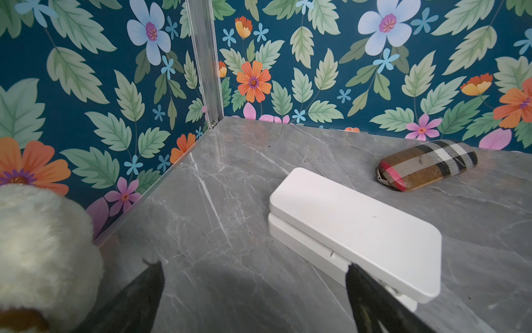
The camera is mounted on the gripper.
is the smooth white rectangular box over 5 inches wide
No.
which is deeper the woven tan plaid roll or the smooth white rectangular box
woven tan plaid roll
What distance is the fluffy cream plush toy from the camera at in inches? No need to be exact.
4
